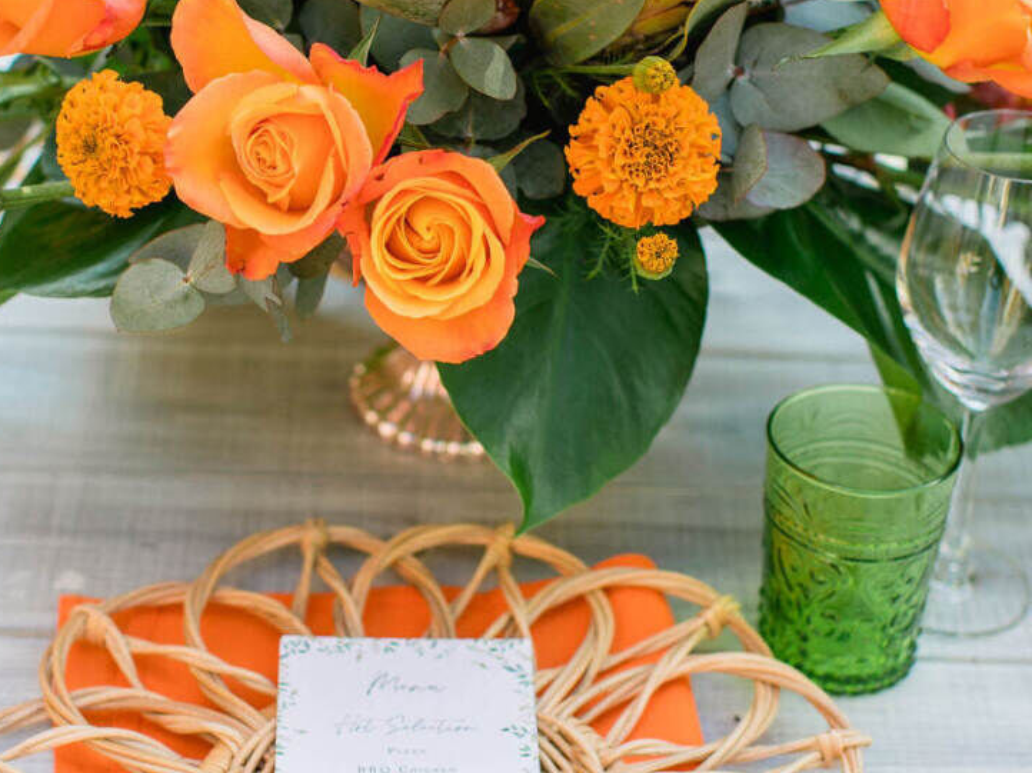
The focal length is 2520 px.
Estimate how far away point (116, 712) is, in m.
0.953
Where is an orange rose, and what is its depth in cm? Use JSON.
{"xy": [272, 130], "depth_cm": 84.4}
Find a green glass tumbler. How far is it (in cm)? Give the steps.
Location: (854, 530)
Edges: (834, 690), (868, 386)
Size in the image = sqrt((868 - 834)^2 + (690 - 386)^2) = 306 px
True size: about 11.9 cm
Depth = focal length * true size / size in the image = 2520 * 11.9 / 306 = 98.0 cm
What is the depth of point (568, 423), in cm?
95.7
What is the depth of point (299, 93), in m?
0.840
